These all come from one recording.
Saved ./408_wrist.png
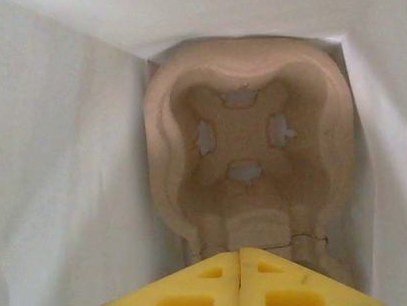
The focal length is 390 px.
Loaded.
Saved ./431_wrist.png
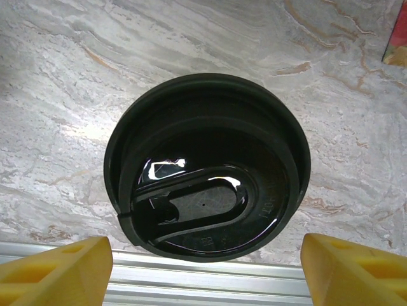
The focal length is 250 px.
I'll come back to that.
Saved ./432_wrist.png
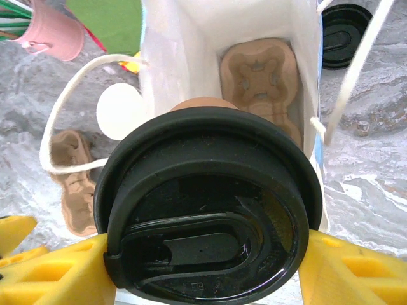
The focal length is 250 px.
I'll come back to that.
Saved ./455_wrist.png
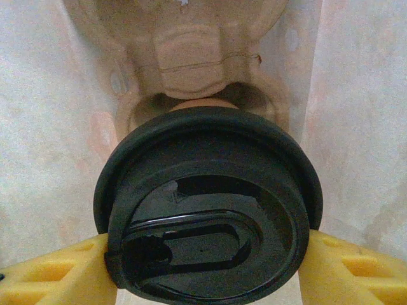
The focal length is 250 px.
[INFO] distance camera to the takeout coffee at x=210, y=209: 0.079m
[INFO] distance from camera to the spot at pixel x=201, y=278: 0.092m
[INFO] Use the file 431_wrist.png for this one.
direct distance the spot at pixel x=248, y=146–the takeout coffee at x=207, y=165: 0.016m
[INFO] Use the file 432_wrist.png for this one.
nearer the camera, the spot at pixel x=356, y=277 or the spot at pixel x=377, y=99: The spot at pixel x=356, y=277
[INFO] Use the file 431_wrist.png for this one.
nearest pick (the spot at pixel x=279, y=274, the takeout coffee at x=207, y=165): The takeout coffee at x=207, y=165
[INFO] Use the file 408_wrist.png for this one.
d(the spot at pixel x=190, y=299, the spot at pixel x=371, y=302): 0.032m
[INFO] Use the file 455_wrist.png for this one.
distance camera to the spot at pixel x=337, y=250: 0.075m
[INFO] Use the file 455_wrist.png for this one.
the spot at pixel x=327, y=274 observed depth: 0.070m
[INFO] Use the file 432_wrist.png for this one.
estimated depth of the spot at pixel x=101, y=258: 0.080m
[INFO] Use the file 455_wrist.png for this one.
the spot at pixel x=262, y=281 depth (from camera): 0.093m
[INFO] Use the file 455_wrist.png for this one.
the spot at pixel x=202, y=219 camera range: 0.081m
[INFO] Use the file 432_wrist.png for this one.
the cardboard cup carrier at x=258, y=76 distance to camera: 0.375m
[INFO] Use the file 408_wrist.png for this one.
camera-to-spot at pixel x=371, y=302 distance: 0.066m
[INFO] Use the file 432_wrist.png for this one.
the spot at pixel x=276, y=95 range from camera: 0.362m
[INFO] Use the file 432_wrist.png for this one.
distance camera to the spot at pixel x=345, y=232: 0.387m
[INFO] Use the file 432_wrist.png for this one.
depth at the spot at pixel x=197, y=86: 0.291m
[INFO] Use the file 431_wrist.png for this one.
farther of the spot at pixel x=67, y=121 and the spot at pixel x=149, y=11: The spot at pixel x=67, y=121
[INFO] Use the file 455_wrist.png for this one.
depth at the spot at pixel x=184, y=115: 0.083m
